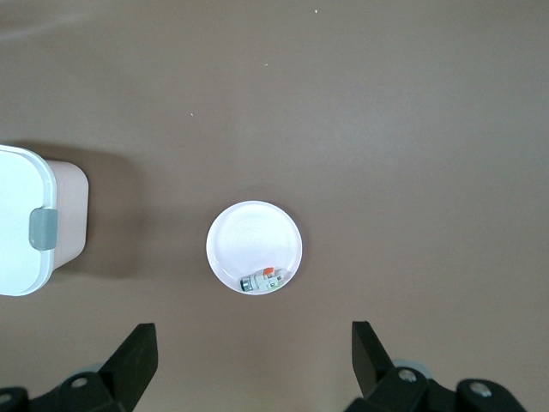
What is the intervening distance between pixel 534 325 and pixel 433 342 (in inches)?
7.70

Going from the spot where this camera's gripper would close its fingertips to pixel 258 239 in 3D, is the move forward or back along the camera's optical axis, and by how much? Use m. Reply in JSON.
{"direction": "forward", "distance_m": 0.484}

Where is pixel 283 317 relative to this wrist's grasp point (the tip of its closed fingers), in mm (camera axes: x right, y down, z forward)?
(25, 162, 506)

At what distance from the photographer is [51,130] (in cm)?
64.9

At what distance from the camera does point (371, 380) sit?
0.392ft

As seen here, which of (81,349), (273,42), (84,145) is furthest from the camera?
(81,349)

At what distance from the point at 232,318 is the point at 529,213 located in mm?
608

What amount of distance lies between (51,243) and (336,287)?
0.506m

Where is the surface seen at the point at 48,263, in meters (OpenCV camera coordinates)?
(-0.366, 0.089, 0.528)

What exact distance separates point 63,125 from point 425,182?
2.325 feet

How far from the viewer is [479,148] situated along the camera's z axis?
610 mm

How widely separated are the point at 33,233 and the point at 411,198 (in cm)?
64.7

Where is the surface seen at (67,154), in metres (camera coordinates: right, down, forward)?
(-0.415, -0.104, 0.654)

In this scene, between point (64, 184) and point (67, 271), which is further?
point (67, 271)

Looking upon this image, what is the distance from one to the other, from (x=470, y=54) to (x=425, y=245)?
35.8 cm

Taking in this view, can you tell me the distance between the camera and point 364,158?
624 millimetres

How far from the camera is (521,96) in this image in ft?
1.951

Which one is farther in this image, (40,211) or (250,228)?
(250,228)

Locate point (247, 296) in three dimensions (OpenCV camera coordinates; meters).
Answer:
(-0.058, 0.180, 0.669)

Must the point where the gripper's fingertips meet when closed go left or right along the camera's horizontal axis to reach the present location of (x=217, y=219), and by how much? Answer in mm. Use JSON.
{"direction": "left", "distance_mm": 101}

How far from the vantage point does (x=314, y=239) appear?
2.125 feet

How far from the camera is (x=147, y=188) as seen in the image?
25.73 inches

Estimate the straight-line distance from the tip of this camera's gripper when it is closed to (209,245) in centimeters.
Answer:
49.5

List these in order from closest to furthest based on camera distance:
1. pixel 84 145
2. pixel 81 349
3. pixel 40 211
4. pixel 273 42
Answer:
pixel 40 211 → pixel 273 42 → pixel 84 145 → pixel 81 349

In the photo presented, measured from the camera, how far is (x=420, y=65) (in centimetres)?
59.8

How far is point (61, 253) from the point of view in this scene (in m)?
0.573
